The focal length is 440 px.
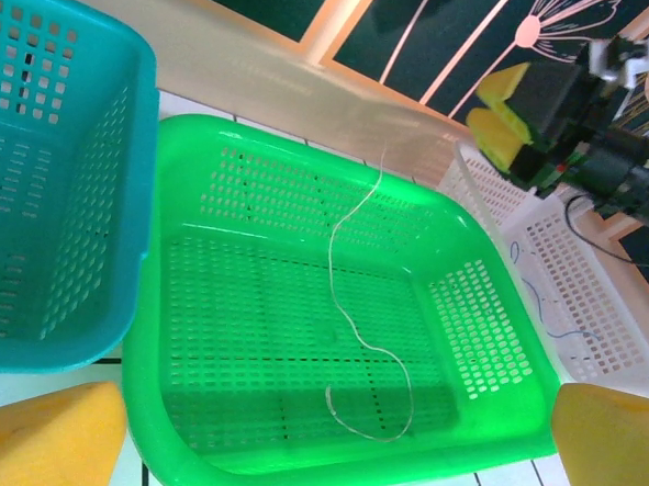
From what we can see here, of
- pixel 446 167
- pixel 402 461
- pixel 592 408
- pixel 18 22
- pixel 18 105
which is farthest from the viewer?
pixel 446 167

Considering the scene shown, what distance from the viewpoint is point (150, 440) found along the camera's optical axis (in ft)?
0.60

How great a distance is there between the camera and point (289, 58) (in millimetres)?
466

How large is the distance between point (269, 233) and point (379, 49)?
0.24 m

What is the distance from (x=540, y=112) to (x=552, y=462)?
1.260 feet

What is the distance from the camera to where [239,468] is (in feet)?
0.95

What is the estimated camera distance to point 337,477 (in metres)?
0.22

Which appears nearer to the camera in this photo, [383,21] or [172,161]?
[172,161]

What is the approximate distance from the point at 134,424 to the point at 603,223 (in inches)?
33.09

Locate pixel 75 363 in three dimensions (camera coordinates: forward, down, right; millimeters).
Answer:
(176, 49, -101)

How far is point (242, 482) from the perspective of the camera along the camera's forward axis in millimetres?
198

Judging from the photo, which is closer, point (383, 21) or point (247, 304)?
point (247, 304)

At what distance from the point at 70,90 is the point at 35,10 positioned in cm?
5.5

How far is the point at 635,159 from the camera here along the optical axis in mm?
315

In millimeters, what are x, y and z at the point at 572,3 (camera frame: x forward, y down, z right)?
(483, -270, 279)

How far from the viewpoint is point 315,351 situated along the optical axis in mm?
378

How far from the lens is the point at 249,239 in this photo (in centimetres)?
40.7

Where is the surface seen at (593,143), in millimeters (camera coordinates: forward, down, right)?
(309, -72, 195)

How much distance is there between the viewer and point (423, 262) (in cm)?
50.7

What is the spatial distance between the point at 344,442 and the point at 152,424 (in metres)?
0.20

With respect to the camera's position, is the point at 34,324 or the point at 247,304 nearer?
the point at 34,324

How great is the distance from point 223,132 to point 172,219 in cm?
8.6

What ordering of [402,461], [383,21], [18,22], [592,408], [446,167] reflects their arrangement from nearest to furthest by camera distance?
[592,408] < [402,461] < [18,22] < [383,21] < [446,167]
